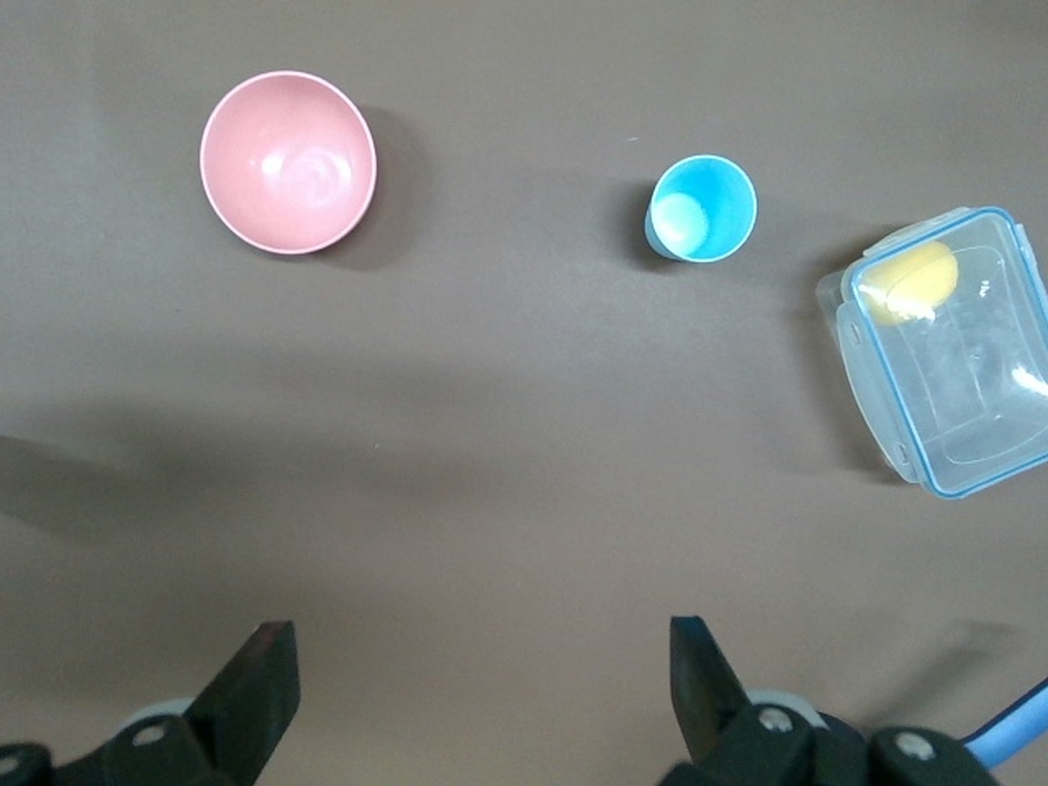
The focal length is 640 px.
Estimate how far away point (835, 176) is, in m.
0.525
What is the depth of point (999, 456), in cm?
48.8
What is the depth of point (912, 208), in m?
0.528
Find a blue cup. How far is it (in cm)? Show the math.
Location: (700, 220)
Edges: (700, 156), (700, 261)
Size in the image = 261 - 156 = 105 px
Real size ~ 8.3 cm
Depth = focal length * real size / size in the image = 640 * 8.3 / 105 = 50.6 cm
